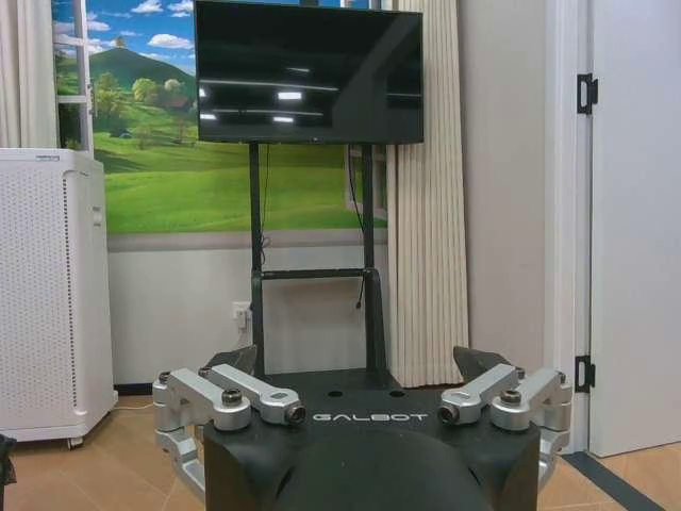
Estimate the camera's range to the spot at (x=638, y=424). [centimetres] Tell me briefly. About 139 cm.
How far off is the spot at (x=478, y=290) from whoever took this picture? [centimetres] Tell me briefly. Roughly 190 cm from the viewpoint.
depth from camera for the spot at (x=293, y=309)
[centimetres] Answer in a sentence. The spot at (x=293, y=309) sits about 202 cm away.
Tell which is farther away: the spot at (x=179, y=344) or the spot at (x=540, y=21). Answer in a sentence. The farther one is the spot at (x=179, y=344).
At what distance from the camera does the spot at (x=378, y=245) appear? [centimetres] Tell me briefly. Around 205 cm.
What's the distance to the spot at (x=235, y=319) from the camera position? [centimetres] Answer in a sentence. I'd say 197 cm.
